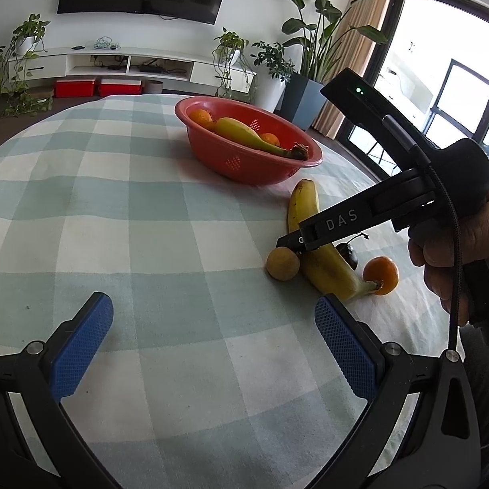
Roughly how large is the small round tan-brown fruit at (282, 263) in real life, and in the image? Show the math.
Physical span ≈ 2.5 cm
Endpoints: (273, 277), (292, 251)
Span in the image = √((292 − 273)² + (277 − 251)²) = 32 px
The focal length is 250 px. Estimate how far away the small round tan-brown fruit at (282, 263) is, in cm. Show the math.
Depth = focal length × physical span ÷ span in the image = 250 × 2.5 ÷ 32 = 19.5 cm
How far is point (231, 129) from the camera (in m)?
0.256
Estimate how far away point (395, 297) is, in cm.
21.6
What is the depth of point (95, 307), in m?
0.102
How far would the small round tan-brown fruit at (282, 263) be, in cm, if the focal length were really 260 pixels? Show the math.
Depth = focal length × physical span ÷ span in the image = 260 × 2.5 ÷ 32 = 20.3 cm
